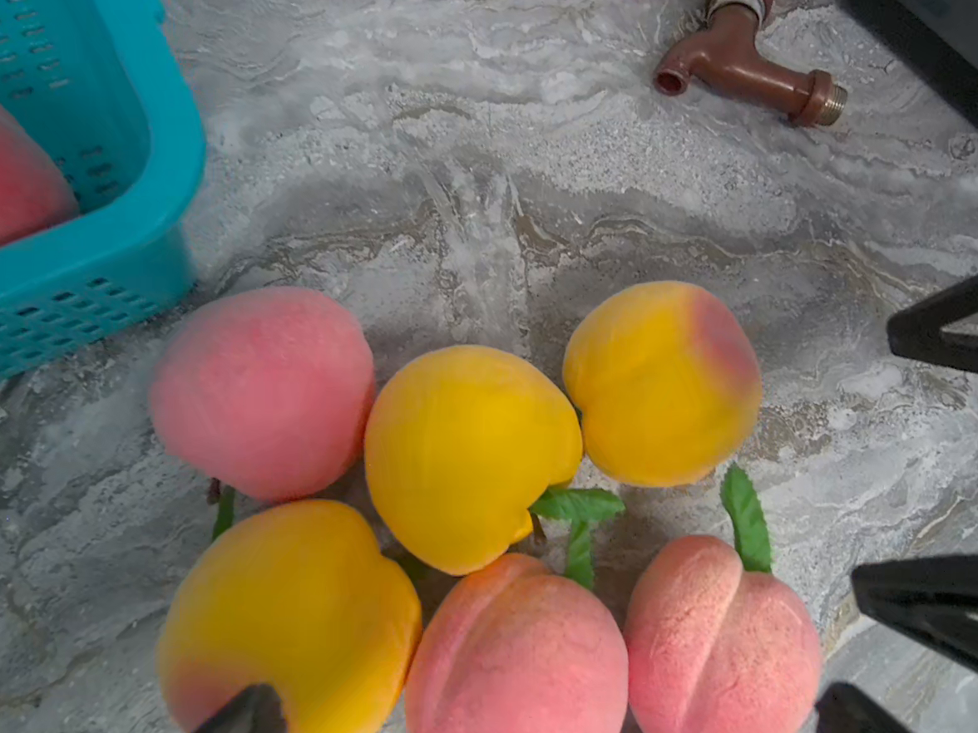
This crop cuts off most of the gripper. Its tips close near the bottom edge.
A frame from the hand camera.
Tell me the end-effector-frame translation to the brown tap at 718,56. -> Right by 90 mm, then up by 108 mm, then forward by 285 mm.
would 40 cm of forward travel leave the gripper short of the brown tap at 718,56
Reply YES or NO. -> NO.
